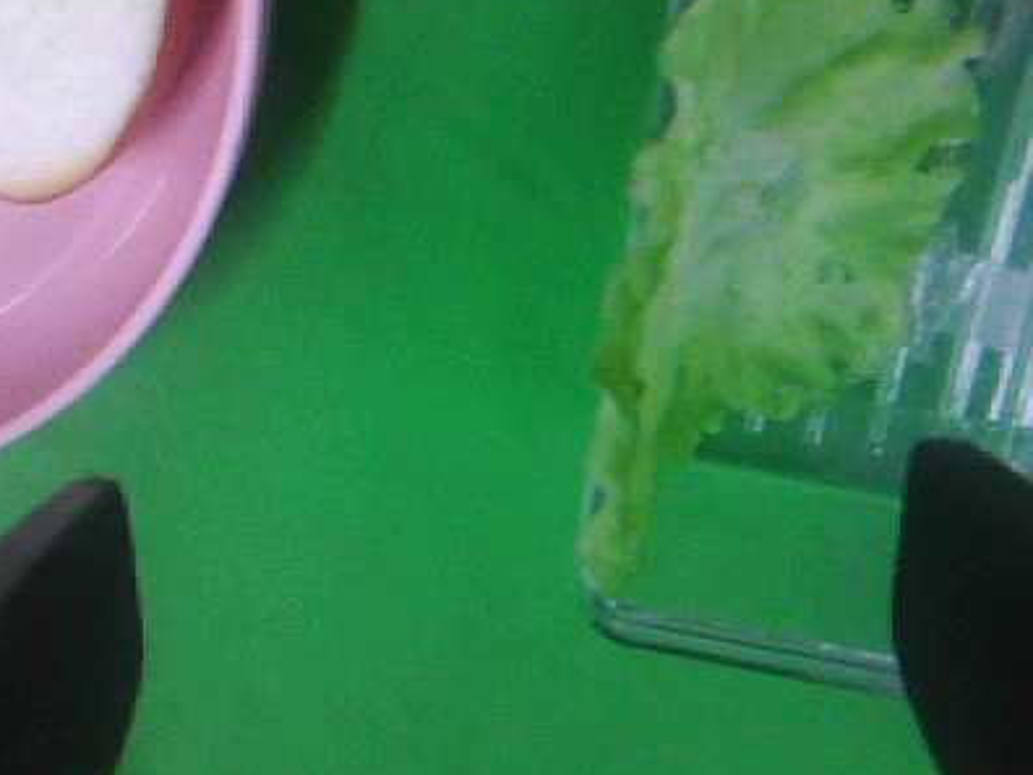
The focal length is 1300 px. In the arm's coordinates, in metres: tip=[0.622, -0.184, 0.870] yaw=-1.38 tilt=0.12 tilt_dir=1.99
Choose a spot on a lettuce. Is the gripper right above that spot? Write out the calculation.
Lettuce: at (778, 210)
Where the gripper would land: (556, 122)
Offset right in the picture ≈ 0.039 m
Offset up in the picture ≈ -0.009 m
Picture right, in the arm's axes = (cos(yaw), sin(yaw)) = (cos(-1.38), sin(-1.38)) = (0.190, -0.982)
Picture up, in the arm's axes = (-sin(yaw), cos(yaw)) = (0.982, 0.190)
Move = offset right × picture right + offset up × picture up = 0.039 × (0.190, -0.982) + (-0.009) × (0.982, 0.190) = (-0.001, -0.040) m
Goal = tip + move = (0.622, -0.184) + (-0.001, -0.040) = (0.621, -0.224) m
Length of the move = √((-0.001)² + (-0.040)²) = 0.040 m
Lined up (within 0.02 m)? 0.040 ≥ 0.02, so no
